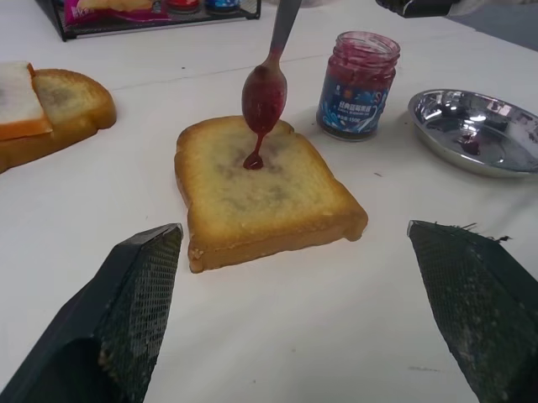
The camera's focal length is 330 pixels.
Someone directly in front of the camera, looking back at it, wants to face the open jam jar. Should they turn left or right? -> Left
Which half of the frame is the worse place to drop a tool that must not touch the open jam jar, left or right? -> Right
